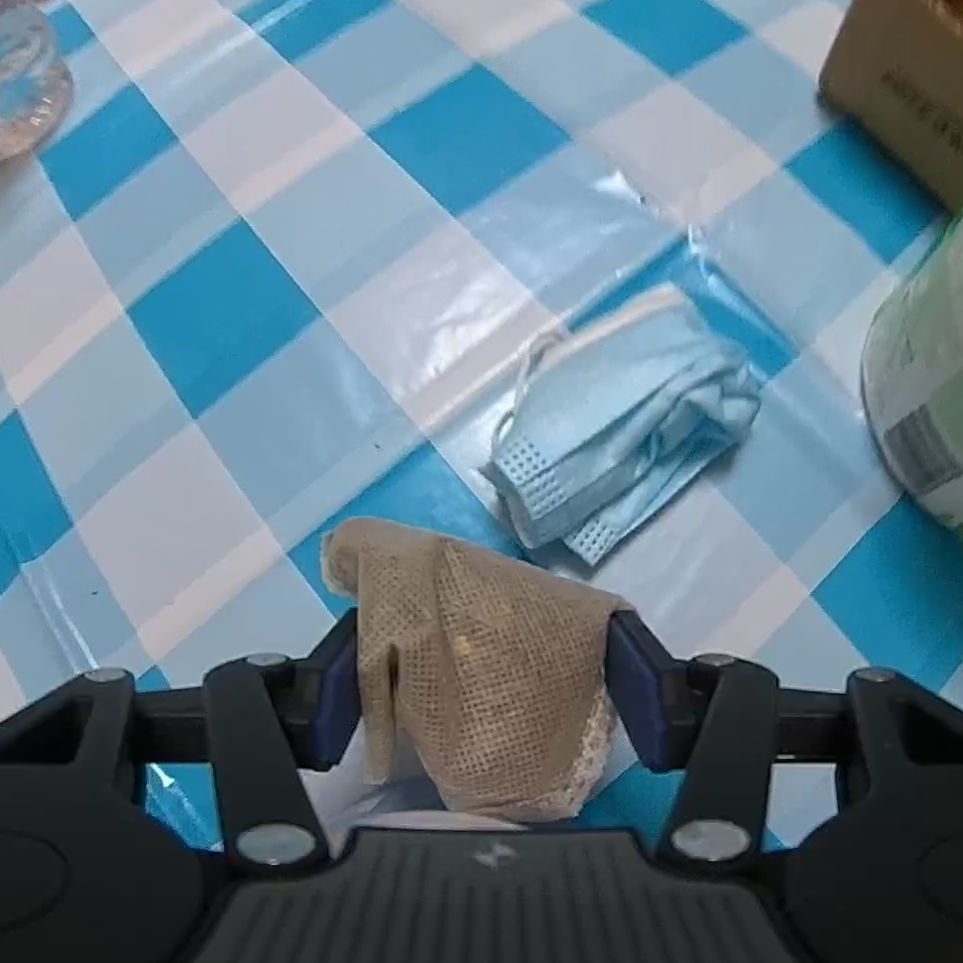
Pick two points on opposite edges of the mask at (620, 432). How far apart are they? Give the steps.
Actual span ~ 6.3 cm
Edges: (541, 340), (674, 495)
Span in the image = sqrt((674 - 541)**2 + (495 - 340)**2) = 204 px
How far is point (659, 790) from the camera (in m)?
0.19
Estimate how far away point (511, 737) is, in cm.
12.8
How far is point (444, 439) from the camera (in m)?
0.22
